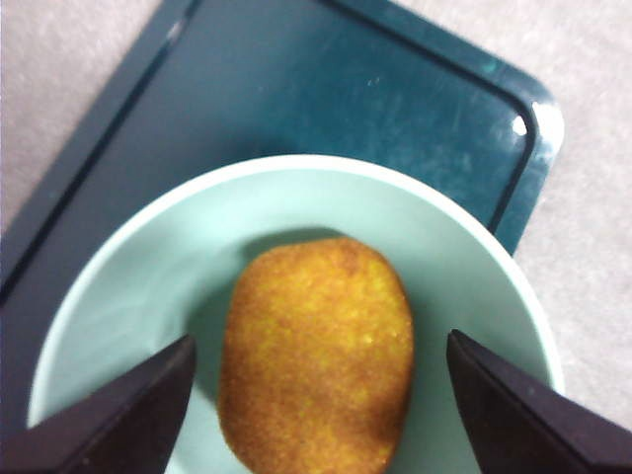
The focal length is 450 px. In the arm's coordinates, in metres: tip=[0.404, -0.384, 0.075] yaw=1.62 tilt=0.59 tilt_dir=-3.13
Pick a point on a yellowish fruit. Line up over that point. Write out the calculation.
Yellowish fruit: pixel (316, 355)
Where the gripper would land: (327, 345)
Gap right in the image ≈ -0.002 m
Gap up in the image ≈ -0.002 m
Image right, in the arm's axes = (cos(yaw), sin(yaw)) = (cos(1.62), sin(1.62)) = (-0.049, 0.999)
Image up, in the arm's axes = (-sin(yaw), cos(yaw)) = (-0.999, -0.049)
Move = gap right × image right + gap up × image up = -0.002 × (-0.049, 0.999) + (-0.002) × (-0.999, -0.049) = (0.002, -0.002) m
Goal = tip + move = (0.404, -0.384) + (0.002, -0.002) = (0.406, -0.386) m
Distance to move = √(0.002² + (-0.002)²) = 0.003 m
Lined up before the move (within 0.02 m)? 0.003 < 0.02, so yes
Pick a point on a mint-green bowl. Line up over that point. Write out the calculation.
Mint-green bowl: pixel (147, 287)
Where the gripper would land: (327, 345)
Gap right in the image ≈ -0.049 m
Gap up in the image ≈ 0.016 m
Image right, in the arm's axes = (cos(yaw), sin(yaw)) = (cos(1.62), sin(1.62)) = (-0.049, 0.999)
Image up, in the arm's axes = (-sin(yaw), cos(yaw)) = (-0.999, -0.049)
Move = gap right × image right + gap up × image up = -0.049 × (-0.049, 0.999) + 0.016 × (-0.999, -0.049) = (-0.014, -0.050) m
Goal = tip + move = (0.404, -0.384) + (-0.014, -0.050) = (0.390, -0.434) m
Distance to move = √((-0.014)² + (-0.050)²) = 0.052 m
Lined up before the move (within 0.02 m)? 0.052 ≥ 0.02, so no
